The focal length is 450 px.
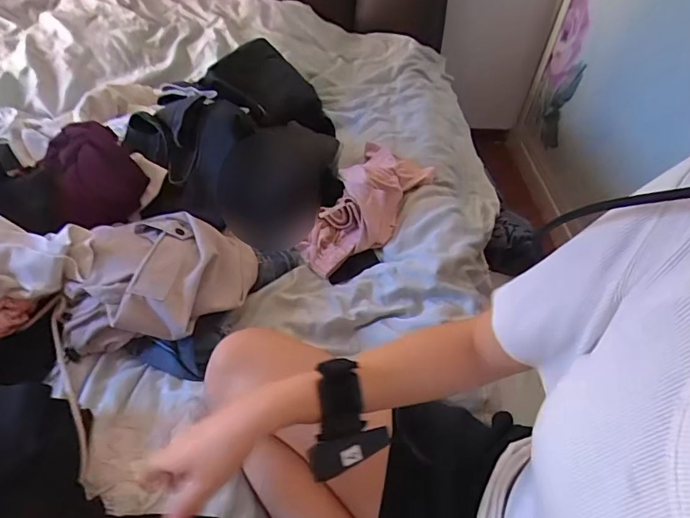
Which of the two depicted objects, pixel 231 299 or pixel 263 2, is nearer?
pixel 231 299

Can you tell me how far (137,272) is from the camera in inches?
24.30

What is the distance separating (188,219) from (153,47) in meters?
0.704

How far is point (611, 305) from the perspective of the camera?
0.262 m

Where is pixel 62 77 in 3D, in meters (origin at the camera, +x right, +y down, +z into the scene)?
(-0.681, -0.438, 1.088)

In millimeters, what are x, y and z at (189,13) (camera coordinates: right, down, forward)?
(-455, -719, 1317)

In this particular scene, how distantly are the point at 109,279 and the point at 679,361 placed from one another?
2.056 feet

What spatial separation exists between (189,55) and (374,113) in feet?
1.624

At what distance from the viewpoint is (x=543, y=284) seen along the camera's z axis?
329 millimetres

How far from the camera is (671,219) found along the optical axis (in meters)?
0.234

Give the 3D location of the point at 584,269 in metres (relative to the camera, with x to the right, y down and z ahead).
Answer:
(0.157, 0.007, 0.291)

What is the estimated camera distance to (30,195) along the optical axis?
2.432 ft

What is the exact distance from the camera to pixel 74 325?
0.621 m

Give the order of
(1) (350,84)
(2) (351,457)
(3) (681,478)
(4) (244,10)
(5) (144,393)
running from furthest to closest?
(4) (244,10) > (1) (350,84) > (5) (144,393) > (2) (351,457) > (3) (681,478)

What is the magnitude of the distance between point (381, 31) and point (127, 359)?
145.3 centimetres

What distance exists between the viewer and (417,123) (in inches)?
41.28

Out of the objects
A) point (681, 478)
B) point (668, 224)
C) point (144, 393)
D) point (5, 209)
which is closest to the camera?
point (681, 478)

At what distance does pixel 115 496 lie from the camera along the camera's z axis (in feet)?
1.646

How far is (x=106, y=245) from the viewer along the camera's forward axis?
25.20 inches

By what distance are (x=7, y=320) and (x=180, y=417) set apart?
0.289 m

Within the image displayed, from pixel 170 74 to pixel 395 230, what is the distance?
0.717m

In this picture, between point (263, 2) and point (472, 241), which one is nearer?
point (472, 241)

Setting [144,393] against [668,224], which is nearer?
[668,224]
